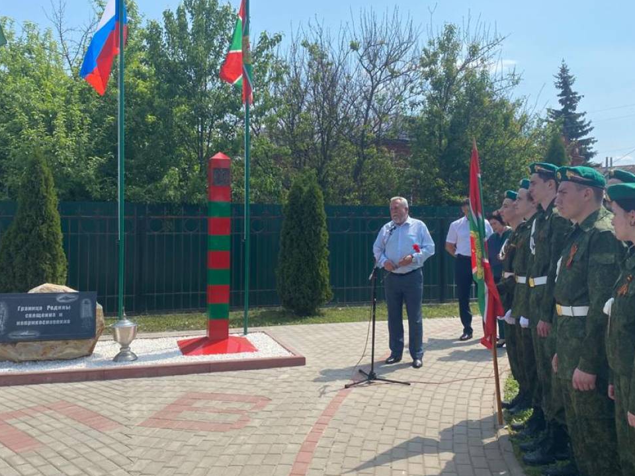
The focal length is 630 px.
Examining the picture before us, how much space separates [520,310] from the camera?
5236mm

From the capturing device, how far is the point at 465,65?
59.6 feet

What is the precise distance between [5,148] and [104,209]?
6.56 meters

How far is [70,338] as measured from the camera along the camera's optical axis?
768 cm

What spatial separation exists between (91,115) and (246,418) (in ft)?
43.2

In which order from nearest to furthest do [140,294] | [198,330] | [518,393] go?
[518,393]
[198,330]
[140,294]

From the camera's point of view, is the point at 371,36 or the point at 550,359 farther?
the point at 371,36

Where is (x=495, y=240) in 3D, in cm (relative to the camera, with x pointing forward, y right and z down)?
(911, 256, 3)

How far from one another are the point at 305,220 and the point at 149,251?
310 cm

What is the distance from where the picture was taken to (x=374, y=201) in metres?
18.4

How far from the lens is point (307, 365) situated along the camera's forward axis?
7.95m

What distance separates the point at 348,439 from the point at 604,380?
2.21m

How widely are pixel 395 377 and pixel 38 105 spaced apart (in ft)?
42.2

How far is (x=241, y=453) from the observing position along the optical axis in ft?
15.9

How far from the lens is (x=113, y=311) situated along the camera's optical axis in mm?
12106

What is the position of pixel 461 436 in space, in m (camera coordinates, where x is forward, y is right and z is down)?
(5.33, 1.20, 1.65)

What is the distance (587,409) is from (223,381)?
14.1 feet

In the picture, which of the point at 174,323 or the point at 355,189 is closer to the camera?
the point at 174,323

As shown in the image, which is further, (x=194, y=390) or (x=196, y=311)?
(x=196, y=311)

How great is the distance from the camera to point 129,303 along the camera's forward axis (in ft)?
39.9

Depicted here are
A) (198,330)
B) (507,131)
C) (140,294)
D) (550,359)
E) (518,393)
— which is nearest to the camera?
(550,359)

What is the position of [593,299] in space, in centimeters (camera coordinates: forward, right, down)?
(372, 161, 36)

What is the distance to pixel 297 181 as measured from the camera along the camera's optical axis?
12276mm
